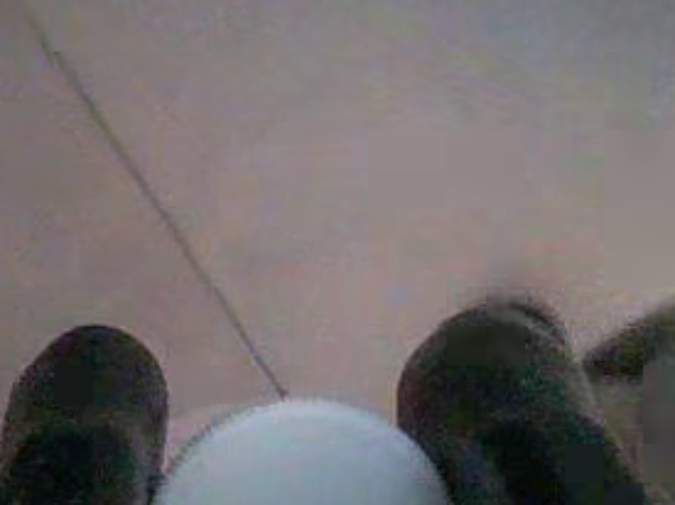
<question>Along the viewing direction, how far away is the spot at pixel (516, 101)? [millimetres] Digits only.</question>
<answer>579</answer>
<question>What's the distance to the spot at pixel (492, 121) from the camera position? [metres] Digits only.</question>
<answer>0.580</answer>
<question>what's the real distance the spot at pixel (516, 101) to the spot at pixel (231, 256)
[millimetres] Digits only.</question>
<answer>184</answer>
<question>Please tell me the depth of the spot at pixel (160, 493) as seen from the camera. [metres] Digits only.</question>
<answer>0.079</answer>
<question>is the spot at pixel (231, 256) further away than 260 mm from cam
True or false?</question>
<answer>true</answer>
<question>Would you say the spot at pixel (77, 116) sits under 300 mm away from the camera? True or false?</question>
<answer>false</answer>
